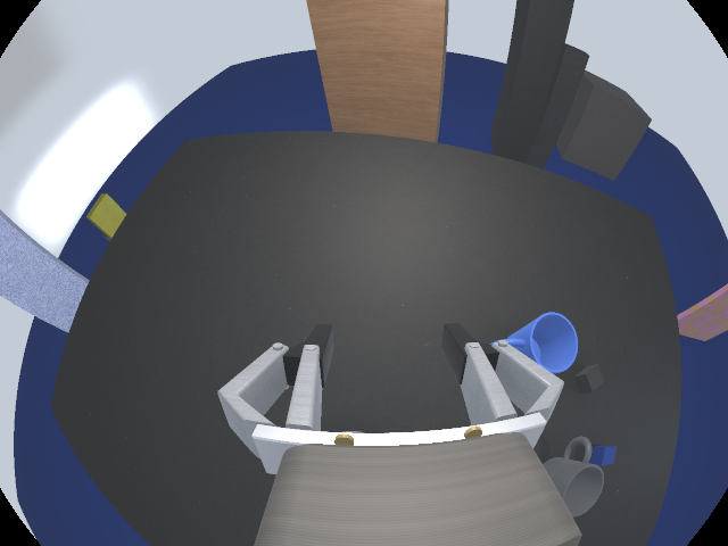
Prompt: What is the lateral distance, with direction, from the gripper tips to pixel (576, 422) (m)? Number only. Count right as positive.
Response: 0.319

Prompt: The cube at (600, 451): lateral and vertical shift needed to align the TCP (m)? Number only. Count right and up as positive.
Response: 0.357, -0.257

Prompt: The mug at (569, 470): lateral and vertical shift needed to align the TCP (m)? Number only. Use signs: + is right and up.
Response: 0.249, -0.223

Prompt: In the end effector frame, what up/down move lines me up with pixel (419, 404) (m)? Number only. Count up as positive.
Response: -0.183

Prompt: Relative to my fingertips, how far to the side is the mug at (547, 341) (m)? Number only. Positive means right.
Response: 0.253

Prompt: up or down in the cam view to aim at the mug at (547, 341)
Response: down

